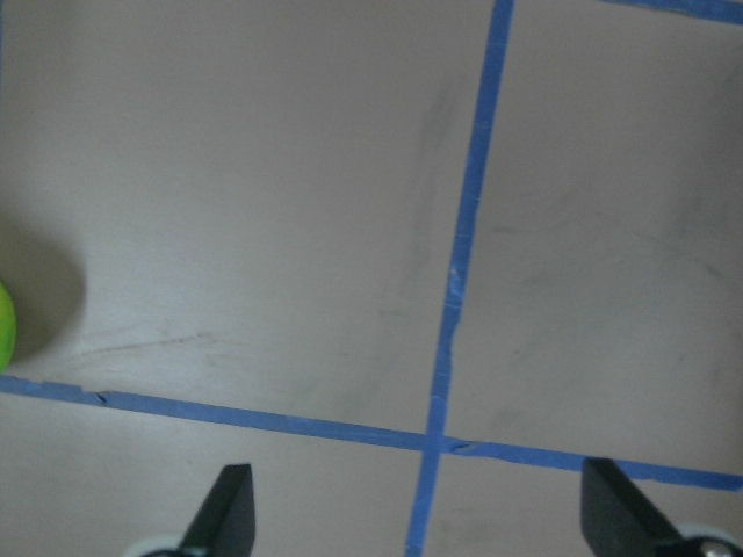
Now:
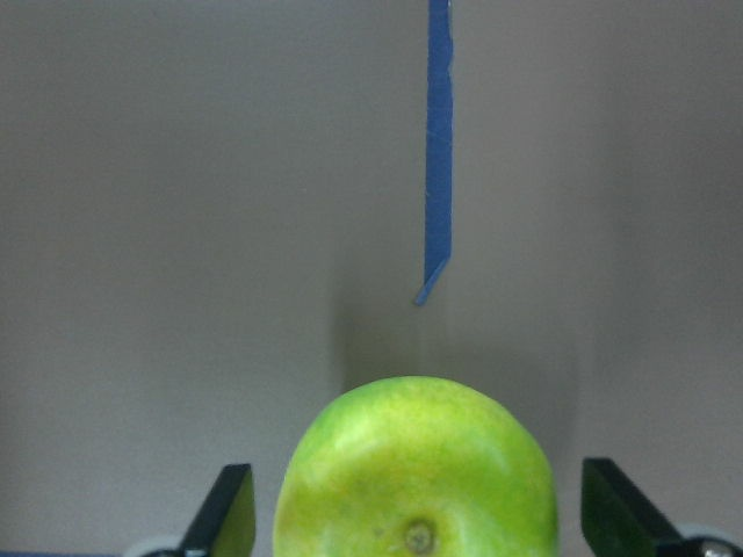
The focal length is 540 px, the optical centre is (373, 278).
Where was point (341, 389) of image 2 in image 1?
out of view
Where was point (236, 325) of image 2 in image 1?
out of view
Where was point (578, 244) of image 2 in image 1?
[93, 164]
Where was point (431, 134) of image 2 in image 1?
out of view
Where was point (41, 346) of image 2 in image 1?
out of view
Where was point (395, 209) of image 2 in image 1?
out of view
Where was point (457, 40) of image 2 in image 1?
out of view
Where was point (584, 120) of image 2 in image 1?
[105, 67]
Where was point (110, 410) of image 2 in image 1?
out of view
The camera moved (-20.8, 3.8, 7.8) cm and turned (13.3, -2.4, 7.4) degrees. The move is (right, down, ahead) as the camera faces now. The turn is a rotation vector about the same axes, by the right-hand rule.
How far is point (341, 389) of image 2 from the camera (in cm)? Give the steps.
Same point in image 1: out of view, so can't triangulate
Estimated depth ≈ 20.3 cm
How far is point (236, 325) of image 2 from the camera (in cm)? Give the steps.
Same point in image 1: out of view, so can't triangulate
Estimated depth ≈ 20.6 cm
